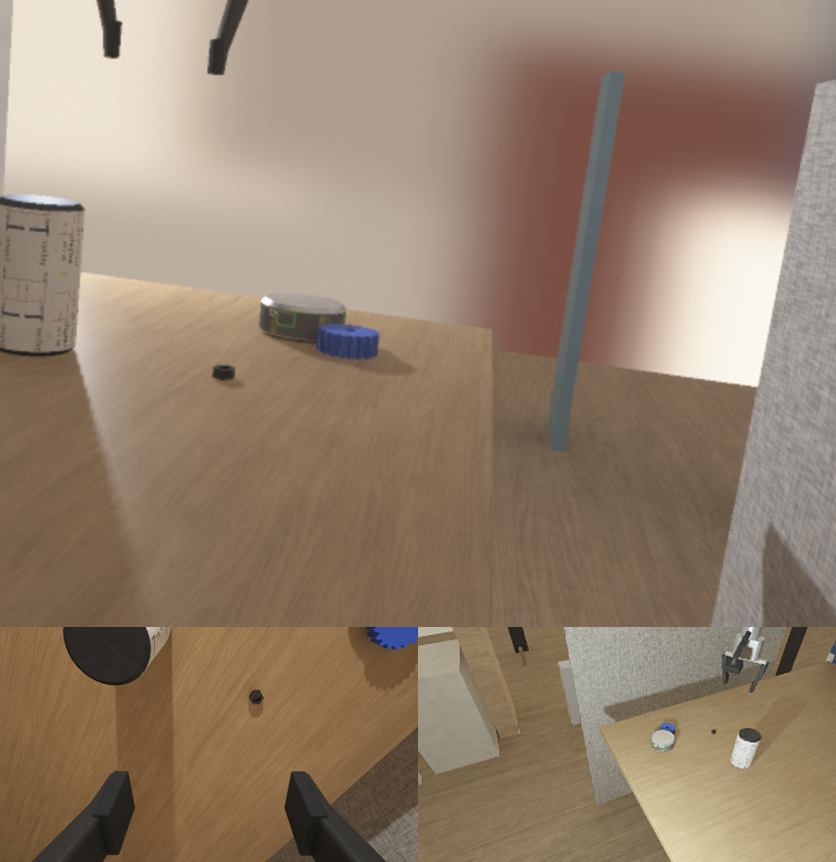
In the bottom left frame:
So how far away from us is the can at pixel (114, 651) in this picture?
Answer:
The depth at the can at pixel (114, 651) is 8.1 in.
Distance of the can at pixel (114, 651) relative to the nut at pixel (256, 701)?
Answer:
The nut at pixel (256, 701) and the can at pixel (114, 651) are 7.7 in apart.
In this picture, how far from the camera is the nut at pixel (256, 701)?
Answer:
The estimated depth of the nut at pixel (256, 701) from the camera is 13.8 in.
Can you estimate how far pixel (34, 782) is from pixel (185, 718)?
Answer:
Measured point to point, pixel (185, 718) and pixel (34, 782) are 10.8 in apart.
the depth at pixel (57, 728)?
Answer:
The distance from the camera to pixel (57, 728) is 15.0 in.
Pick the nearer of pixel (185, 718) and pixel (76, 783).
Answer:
Looking at pixel (185, 718) and pixel (76, 783), what sits nearer the lens is pixel (185, 718).
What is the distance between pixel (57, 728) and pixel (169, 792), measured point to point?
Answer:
Taking depth into account, pixel (57, 728) and pixel (169, 792) are 7.5 in apart.
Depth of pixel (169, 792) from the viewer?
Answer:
Measured from the camera, pixel (169, 792) is 17.4 in away.
